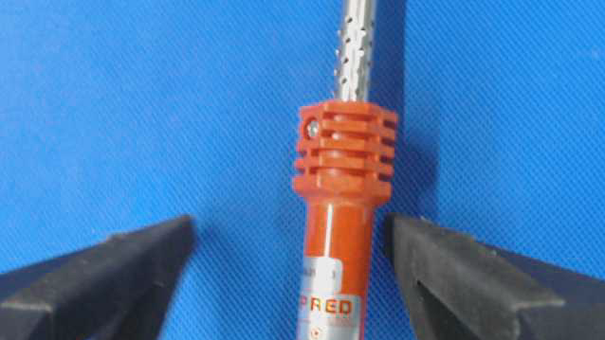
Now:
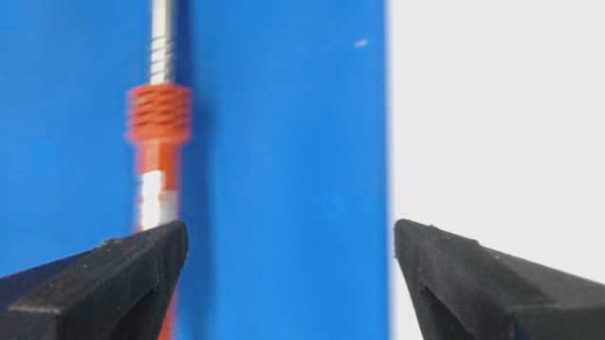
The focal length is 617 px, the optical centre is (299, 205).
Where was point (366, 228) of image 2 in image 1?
out of view
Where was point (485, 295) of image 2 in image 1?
on the gripper
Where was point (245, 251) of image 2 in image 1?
out of view
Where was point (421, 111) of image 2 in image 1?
out of view
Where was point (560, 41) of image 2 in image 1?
out of view
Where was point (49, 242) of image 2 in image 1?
out of view
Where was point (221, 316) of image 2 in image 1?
out of view
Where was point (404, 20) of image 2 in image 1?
out of view
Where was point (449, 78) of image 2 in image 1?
out of view
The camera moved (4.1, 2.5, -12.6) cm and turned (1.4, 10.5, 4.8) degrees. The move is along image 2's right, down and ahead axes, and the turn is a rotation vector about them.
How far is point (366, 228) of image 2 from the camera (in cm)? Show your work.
Match in image 1: out of view, so can't triangulate
Depth by eye ≈ 28.8 cm
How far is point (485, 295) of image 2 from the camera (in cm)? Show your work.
Match in image 1: it moves with the camera, so can't triangulate
Depth by eye ≈ 9.3 cm
